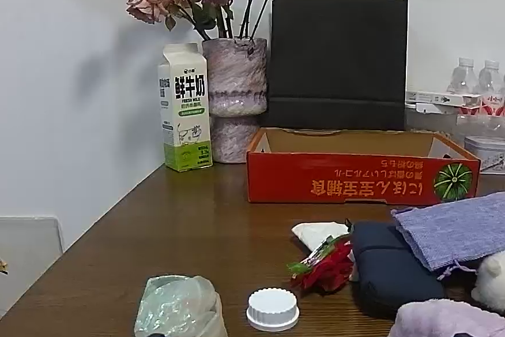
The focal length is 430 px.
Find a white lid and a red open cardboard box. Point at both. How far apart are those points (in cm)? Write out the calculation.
White lid: at (273, 309), depth ≈ 31.8 cm
Red open cardboard box: at (358, 182), depth ≈ 57.9 cm
Gap across the image ≈ 15.6 cm
Depth gap = 57.9 - 31.8 = 26.1 cm
Straight-line distance = √(gap across the image² + depth gap²) = √(15.6² + 26.1²) = 30.4 cm
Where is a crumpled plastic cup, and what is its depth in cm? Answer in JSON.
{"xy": [185, 320], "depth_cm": 24.8}
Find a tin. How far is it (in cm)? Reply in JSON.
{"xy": [491, 153], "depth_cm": 77.9}
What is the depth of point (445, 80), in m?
0.860
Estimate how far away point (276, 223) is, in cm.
52.6
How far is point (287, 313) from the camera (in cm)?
32.0
